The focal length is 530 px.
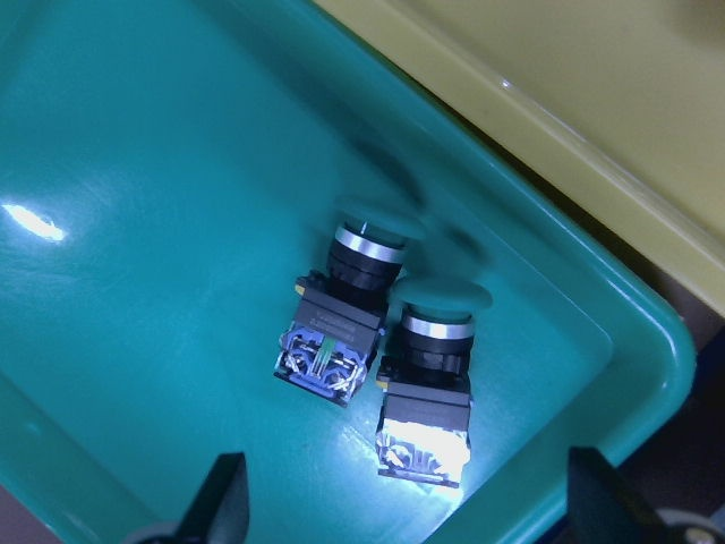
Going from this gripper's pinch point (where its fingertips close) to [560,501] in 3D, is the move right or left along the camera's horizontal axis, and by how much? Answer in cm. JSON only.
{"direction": "right", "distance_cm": 6.4}

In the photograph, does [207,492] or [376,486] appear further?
[376,486]

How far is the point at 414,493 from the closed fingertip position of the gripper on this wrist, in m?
0.086

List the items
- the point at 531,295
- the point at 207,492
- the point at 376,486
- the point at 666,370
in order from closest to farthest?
the point at 207,492
the point at 666,370
the point at 531,295
the point at 376,486

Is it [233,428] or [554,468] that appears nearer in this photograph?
[554,468]

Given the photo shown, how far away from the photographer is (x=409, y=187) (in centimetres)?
21.8

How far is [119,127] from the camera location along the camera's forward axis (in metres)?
0.231

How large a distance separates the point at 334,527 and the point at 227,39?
0.724 ft

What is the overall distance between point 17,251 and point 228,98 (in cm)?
12.4

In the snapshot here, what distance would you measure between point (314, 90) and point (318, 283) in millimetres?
81

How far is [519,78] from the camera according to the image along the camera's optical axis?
0.677 feet

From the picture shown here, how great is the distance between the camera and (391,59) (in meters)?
0.184

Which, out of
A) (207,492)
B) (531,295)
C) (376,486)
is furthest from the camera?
(376,486)

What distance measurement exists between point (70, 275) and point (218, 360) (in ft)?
0.261

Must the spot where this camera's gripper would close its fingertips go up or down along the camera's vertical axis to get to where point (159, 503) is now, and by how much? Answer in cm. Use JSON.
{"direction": "down", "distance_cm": 5.3}

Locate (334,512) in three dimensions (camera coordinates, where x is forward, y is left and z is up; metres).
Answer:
(0.241, 0.013, -0.110)

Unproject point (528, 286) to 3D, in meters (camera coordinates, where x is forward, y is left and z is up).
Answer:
(0.216, -0.068, -0.005)

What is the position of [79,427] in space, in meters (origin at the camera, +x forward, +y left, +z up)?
(0.253, 0.137, -0.074)

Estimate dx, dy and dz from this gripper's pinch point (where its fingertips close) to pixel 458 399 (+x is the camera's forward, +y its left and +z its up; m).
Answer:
(0.036, -0.023, 0.011)

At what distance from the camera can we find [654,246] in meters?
0.182

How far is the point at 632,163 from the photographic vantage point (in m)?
0.205

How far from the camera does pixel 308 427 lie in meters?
0.238

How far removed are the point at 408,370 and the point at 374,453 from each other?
0.057 meters

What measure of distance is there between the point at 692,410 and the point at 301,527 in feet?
0.582

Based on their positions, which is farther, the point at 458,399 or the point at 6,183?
the point at 6,183

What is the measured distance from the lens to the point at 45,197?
0.785 feet

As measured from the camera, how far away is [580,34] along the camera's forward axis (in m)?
0.202
